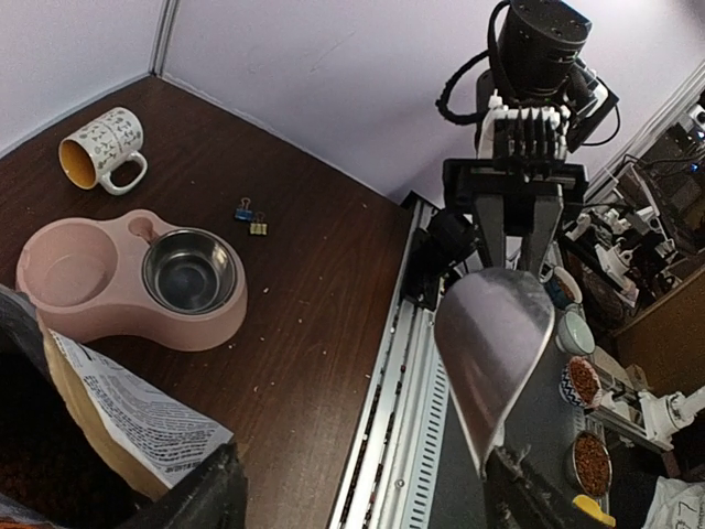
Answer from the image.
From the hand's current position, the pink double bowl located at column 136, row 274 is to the left.
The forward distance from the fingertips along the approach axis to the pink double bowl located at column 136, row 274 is 0.272 m.
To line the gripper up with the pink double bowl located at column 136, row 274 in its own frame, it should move 0.262 m left and 0.065 m down.
